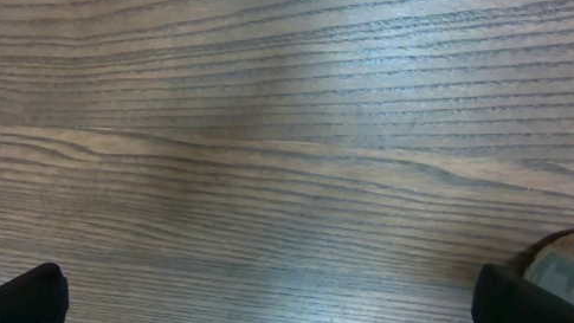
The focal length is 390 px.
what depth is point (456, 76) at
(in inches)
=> approx. 8 in
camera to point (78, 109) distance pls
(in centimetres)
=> approx. 21 cm
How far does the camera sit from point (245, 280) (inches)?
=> approx. 9 in
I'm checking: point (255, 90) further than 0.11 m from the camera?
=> yes
